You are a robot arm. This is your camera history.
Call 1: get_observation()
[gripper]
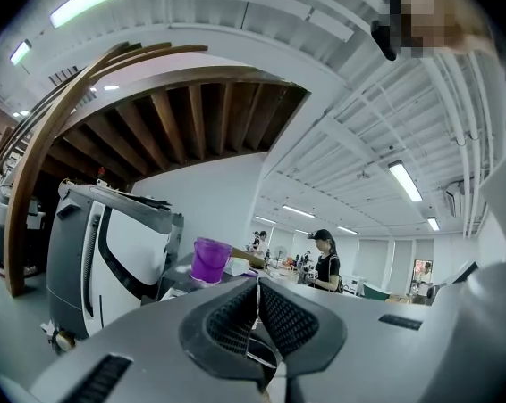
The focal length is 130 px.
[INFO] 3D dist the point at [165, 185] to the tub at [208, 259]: 1.69 m
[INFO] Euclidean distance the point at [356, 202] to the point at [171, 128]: 4.06 m
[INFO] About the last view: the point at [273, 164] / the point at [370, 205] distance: 2.83 m
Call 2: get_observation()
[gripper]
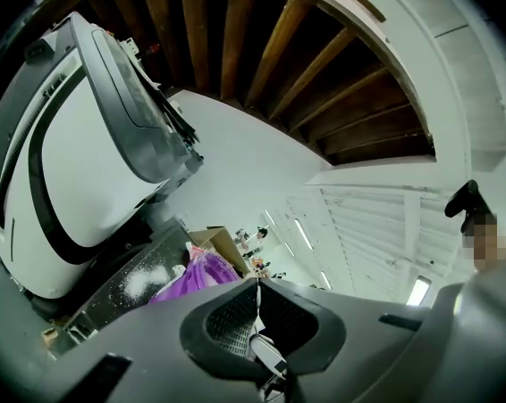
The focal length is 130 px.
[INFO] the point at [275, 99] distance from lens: 1.12 m
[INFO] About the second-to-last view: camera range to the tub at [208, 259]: 0.49 m
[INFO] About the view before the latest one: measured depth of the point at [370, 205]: 2.85 m
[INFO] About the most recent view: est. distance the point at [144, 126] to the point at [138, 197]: 0.19 m
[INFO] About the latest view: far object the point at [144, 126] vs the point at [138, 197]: The point at [138, 197]
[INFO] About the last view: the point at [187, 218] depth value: 1.43 m
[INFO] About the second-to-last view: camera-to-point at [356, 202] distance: 3.01 m
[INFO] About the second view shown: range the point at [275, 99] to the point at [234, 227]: 1.44 m
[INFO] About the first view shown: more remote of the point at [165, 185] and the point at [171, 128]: The point at [165, 185]
